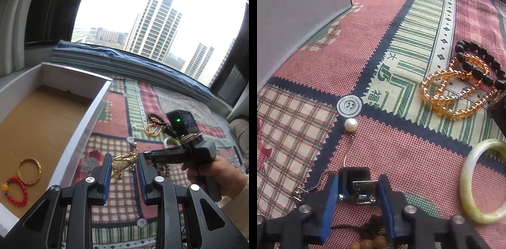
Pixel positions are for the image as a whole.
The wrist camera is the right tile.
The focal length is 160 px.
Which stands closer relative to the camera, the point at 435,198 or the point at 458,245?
the point at 458,245

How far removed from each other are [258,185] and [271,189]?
1.9cm

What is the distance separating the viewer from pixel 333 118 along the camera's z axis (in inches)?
5.63

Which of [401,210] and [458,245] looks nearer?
[458,245]

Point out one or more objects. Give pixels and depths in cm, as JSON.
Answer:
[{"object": "small square dark pendant", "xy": [357, 182], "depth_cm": 11.2}, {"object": "patchwork blanket", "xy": [412, 164], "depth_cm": 13.0}, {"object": "pearl", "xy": [351, 125], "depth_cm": 13.5}]

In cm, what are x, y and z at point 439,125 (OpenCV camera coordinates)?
(5.3, 0.0, 14.0)

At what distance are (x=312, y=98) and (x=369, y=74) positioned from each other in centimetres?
6.3

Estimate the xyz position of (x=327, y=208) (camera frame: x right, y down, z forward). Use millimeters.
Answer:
(-26, 42, 70)

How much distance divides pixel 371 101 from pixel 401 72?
4.5cm

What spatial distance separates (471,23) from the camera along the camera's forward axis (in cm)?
19.1

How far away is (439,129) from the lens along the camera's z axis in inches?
5.46

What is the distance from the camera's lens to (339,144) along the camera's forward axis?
0.136m

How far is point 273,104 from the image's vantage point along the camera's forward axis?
0.150 m

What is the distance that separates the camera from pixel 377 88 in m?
0.152

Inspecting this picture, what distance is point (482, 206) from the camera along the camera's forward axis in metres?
0.114

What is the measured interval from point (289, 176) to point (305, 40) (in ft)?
0.570

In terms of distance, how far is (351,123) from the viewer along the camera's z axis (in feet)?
0.442

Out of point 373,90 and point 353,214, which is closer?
point 353,214
